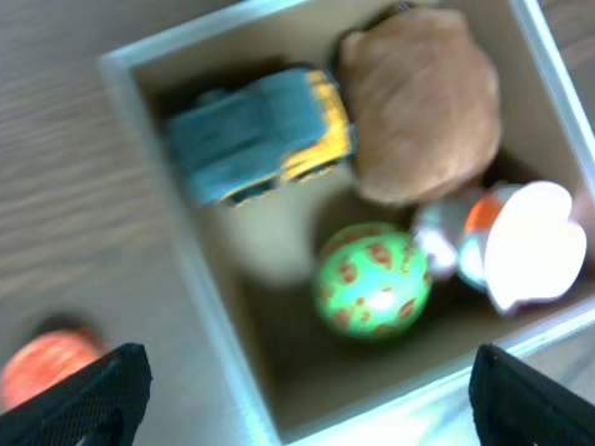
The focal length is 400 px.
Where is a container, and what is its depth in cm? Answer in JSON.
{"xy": [315, 383], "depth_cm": 22.4}
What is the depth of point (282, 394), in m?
0.22
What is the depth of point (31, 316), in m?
0.26
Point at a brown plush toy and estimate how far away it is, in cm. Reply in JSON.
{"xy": [419, 78], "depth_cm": 18.8}
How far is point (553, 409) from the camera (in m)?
0.07
